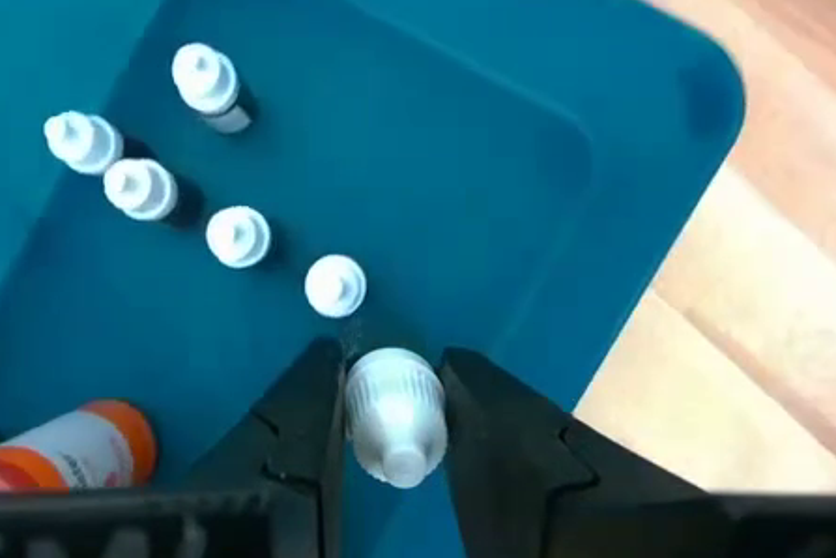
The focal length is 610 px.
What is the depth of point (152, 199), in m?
0.176
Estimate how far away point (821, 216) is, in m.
0.200
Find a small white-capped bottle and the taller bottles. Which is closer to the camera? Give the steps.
Small white-capped bottle: pixel (393, 412), depth ≈ 8.9 cm
Taller bottles: pixel (21, 452), depth ≈ 15.7 cm
Depths: 8.9 < 15.7
Answer: small white-capped bottle
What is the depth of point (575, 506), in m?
0.060
